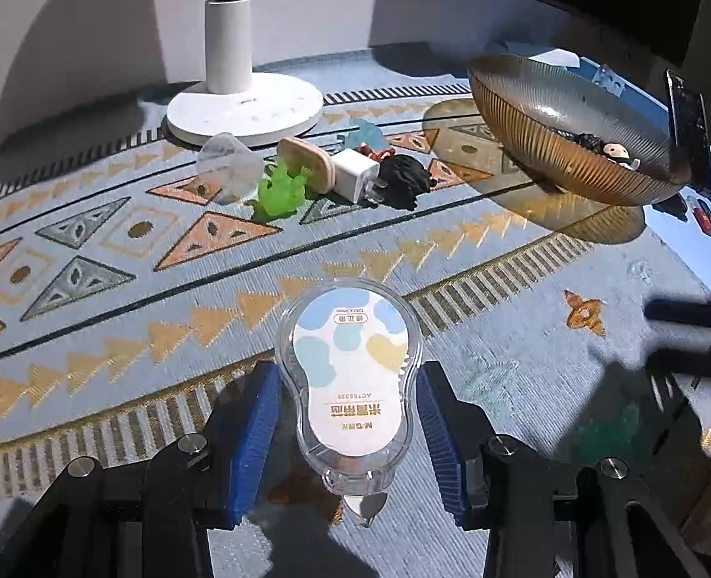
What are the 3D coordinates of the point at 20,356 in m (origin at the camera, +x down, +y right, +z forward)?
(0.042, -0.195, 0.159)

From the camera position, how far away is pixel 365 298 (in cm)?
12.5

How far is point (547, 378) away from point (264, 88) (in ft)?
1.20

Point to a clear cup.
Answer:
[224, 164]

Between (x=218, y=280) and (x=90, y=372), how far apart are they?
9.2 cm

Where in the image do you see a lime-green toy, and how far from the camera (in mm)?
[281, 192], 247 mm

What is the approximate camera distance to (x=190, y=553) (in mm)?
47

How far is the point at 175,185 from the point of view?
266mm

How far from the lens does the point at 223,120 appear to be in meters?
0.30

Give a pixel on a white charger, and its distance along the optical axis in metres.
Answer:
(359, 173), 0.253 metres

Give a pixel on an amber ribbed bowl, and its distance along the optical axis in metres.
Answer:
(550,148), 0.261 metres

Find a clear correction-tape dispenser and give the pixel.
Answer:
[350,374]

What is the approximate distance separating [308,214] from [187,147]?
5.64 inches

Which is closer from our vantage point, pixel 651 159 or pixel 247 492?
pixel 247 492

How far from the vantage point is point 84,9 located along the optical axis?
241mm

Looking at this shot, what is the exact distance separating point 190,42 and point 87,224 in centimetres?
25.8

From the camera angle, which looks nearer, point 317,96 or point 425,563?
point 425,563

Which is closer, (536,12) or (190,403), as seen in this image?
(190,403)

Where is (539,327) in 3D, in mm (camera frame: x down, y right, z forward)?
(25, 114, 219)

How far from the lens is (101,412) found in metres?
0.15

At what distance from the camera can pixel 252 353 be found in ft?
0.62

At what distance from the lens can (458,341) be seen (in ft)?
0.68
